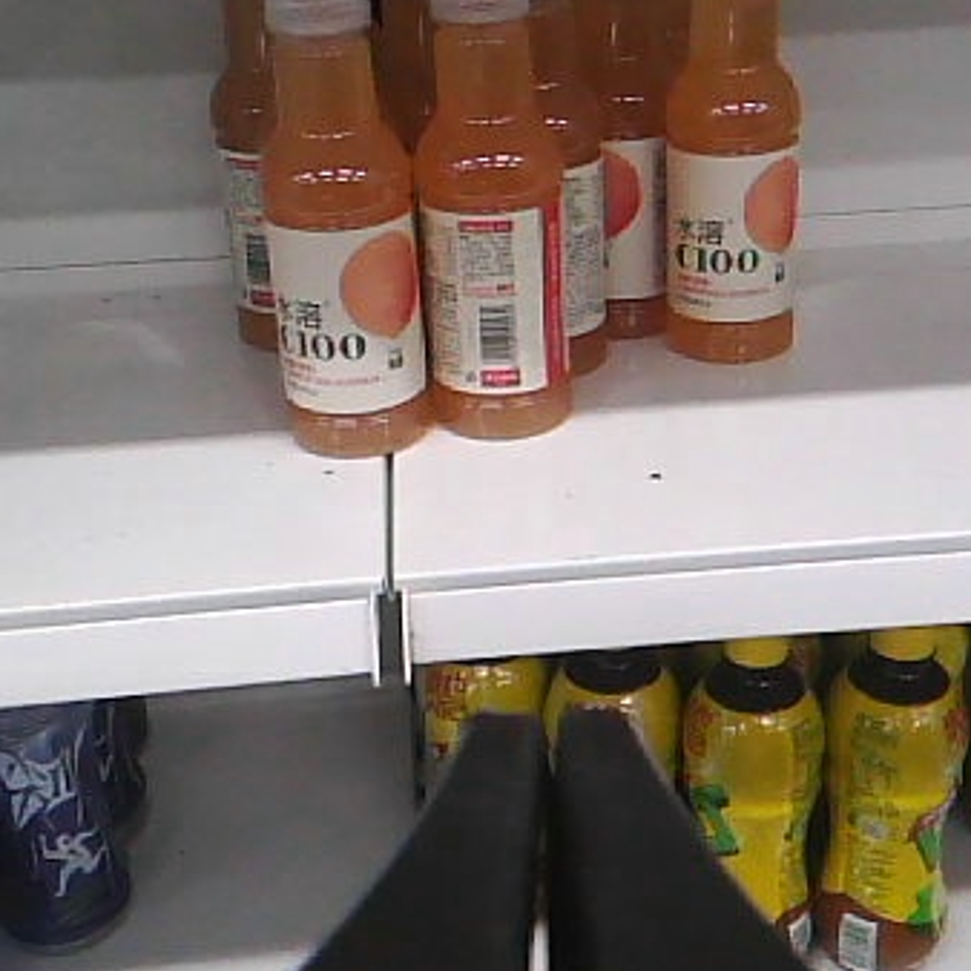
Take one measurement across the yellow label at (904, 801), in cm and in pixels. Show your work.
True span ≈ 5.4 cm
Edge pixels: (832, 796), (949, 805)
Span in the image = √((949 − 832)² + (805 − 796)²) = 117 px
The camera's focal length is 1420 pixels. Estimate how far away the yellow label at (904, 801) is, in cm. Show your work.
Depth = focal length × true span ÷ span in the image = 1420 × 5.4 ÷ 117 = 65.5 cm
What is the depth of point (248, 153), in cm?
68.1
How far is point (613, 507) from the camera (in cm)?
57.7
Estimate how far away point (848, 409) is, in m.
0.65
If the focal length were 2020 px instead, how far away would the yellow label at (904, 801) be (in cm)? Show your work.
Depth = focal length × true span ÷ span in the image = 2020 × 5.4 ÷ 117 = 93.2 cm
